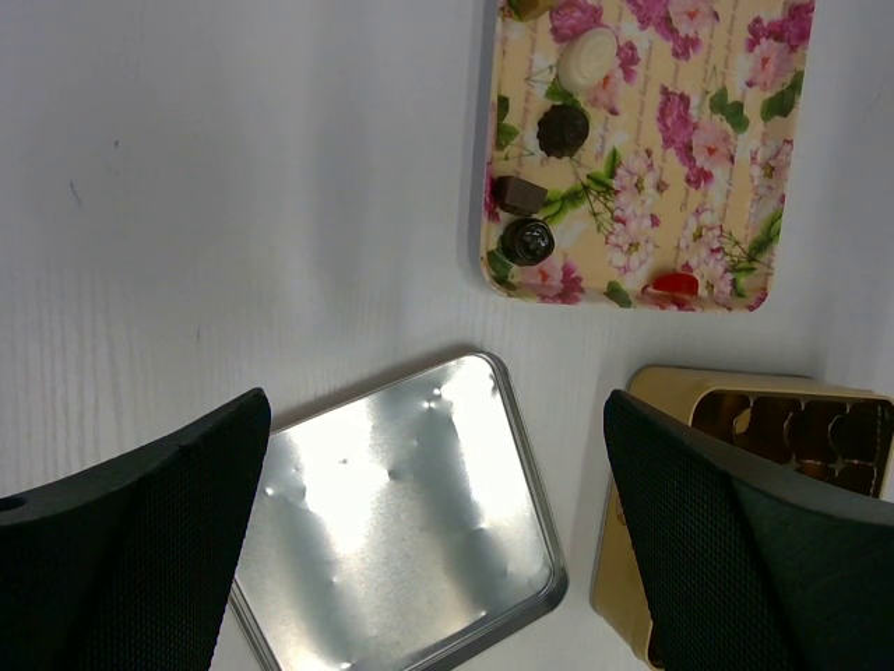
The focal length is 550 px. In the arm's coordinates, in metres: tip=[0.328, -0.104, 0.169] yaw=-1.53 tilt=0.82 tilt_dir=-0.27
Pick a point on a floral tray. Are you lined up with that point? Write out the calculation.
Floral tray: at (672, 188)
Spot straight below the gripper: (347, 342)
Offset right in the picture ≈ 0.203 m
Offset up in the picture ≈ 0.093 m
Picture right, in the arm's axes = (cos(yaw), sin(yaw)) = (cos(-1.53), sin(-1.53)) = (0.041, -0.999)
Picture up, in the arm's axes = (-sin(yaw), cos(yaw)) = (0.999, 0.041)
Move = offset right · picture right + offset up · picture up = 0.203 · (0.041, -0.999) + 0.093 · (0.999, 0.041) = (0.101, -0.199) m
Target = tip + move = (0.328, -0.104) + (0.101, -0.199) = (0.429, -0.303) m
Distance to move = √(0.101² + (-0.199)²) = 0.223 m
Lined up (within 0.02 m)? 0.223 ≥ 0.02, so no
